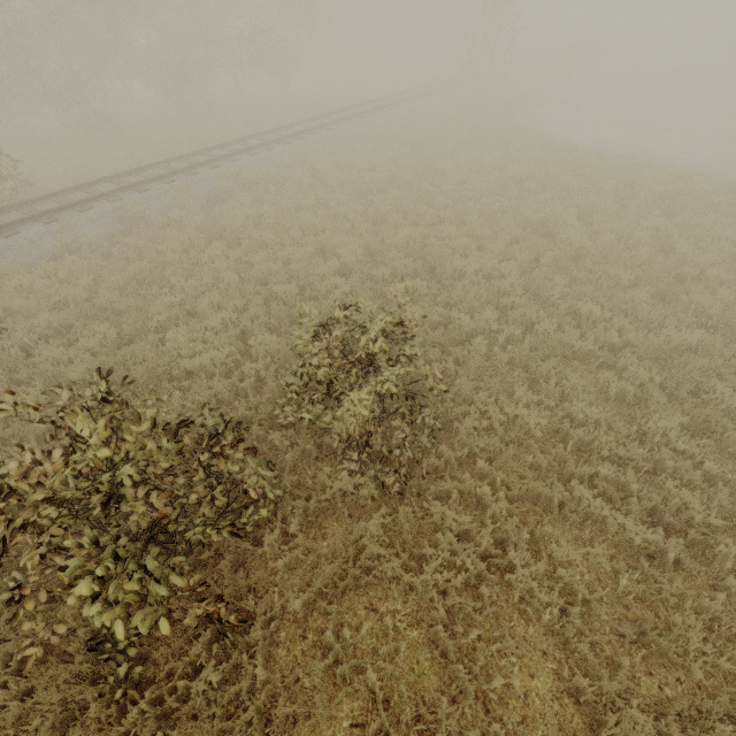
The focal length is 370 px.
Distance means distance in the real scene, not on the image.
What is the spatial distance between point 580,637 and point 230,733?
363cm

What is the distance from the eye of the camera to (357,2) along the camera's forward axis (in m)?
32.0

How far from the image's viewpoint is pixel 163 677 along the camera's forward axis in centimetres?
389

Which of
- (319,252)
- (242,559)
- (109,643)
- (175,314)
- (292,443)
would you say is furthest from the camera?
(319,252)

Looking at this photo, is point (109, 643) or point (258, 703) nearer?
point (258, 703)

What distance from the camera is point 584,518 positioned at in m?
4.86

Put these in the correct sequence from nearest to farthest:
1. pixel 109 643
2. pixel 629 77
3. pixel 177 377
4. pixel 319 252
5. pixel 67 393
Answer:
pixel 67 393 → pixel 109 643 → pixel 177 377 → pixel 319 252 → pixel 629 77

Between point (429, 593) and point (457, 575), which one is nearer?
point (429, 593)

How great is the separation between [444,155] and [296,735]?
1736cm

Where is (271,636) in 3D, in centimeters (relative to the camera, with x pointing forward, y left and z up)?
(407, 106, -297)

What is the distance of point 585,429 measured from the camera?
5688 mm

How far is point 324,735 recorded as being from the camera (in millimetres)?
3311

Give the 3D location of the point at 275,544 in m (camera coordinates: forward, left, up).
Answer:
(4.51, 1.13, -2.16)

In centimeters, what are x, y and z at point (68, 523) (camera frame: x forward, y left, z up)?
(339, 276, -144)

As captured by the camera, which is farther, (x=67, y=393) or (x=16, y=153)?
(x=16, y=153)

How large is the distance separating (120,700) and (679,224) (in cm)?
1494

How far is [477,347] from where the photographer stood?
277 inches

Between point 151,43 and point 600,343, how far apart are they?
30.1m

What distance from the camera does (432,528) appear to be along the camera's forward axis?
4922 millimetres

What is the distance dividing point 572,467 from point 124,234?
12.9 m

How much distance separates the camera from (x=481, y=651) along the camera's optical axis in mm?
3973

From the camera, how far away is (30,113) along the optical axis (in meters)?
18.3

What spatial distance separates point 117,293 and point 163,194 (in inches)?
242
